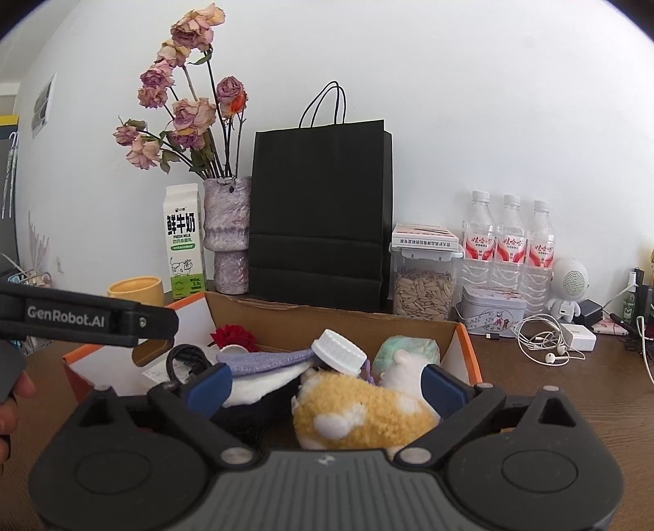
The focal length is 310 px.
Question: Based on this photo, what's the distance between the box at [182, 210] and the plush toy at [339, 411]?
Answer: 0.521 meters

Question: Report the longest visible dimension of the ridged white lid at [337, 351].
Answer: 0.037 meters

